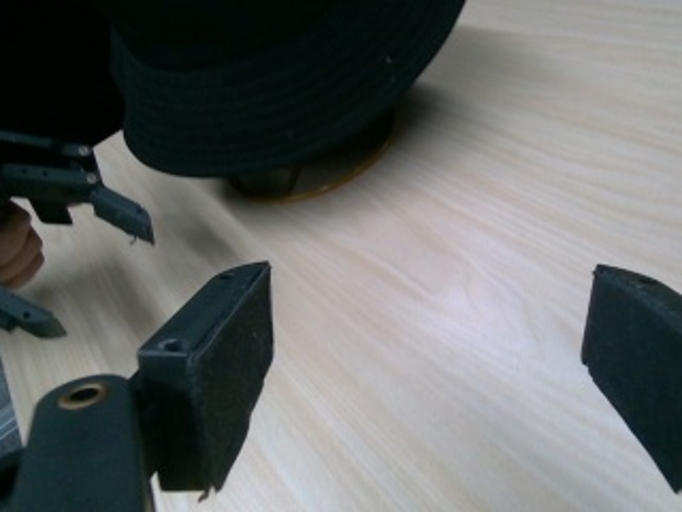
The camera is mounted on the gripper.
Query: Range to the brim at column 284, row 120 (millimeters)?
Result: ~291 millimeters.
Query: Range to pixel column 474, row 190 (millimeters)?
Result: ~307 millimeters.
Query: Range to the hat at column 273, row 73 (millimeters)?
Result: ~282 millimeters.
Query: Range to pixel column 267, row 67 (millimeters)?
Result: ~281 millimeters.
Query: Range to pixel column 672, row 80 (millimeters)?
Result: ~309 millimeters.
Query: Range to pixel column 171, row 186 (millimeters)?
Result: ~444 millimeters.
